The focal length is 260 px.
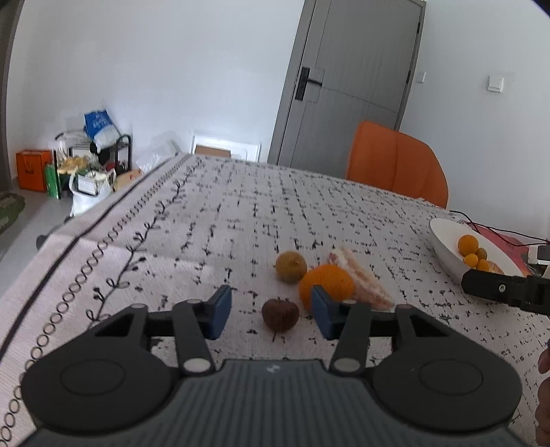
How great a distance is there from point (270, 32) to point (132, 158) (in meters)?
1.31

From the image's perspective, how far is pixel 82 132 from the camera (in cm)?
135.2

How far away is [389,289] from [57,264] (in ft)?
1.03

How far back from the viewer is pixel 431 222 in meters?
0.34

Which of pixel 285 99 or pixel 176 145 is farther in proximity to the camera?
pixel 176 145

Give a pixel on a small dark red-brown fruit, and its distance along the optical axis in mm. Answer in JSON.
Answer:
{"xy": [279, 314], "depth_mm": 164}

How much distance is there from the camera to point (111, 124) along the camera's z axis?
144.0 centimetres

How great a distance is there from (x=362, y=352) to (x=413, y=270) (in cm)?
26.1

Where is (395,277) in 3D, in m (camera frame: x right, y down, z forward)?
(0.136, 0.053, 0.258)

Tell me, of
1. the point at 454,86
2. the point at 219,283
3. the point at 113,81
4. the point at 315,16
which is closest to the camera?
the point at 219,283

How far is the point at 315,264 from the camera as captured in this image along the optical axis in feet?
0.83

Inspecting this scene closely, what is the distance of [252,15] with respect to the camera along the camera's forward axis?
47.70 inches

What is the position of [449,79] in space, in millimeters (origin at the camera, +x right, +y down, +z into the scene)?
(1045, -888, 1048)

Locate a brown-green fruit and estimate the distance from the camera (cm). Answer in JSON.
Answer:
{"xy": [290, 266], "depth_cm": 21.4}

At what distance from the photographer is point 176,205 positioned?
293 mm

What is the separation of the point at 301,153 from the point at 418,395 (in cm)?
175.6

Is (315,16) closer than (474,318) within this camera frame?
No

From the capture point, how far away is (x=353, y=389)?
0.162ft

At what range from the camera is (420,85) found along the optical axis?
4.385 feet
